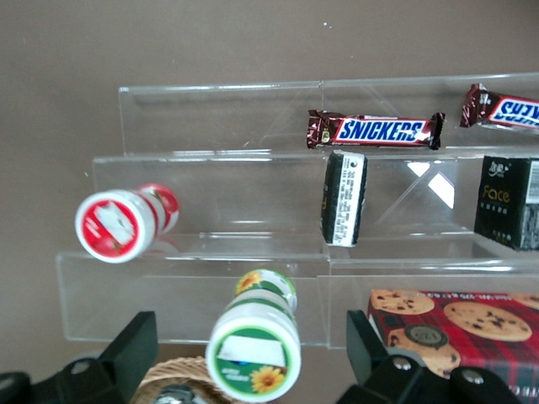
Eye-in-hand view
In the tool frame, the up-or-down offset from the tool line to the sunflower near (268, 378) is 2.0 inches down.
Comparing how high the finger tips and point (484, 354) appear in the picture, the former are higher.
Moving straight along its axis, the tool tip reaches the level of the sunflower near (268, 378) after 1.0 inches.
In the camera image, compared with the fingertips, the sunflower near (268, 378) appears lower.
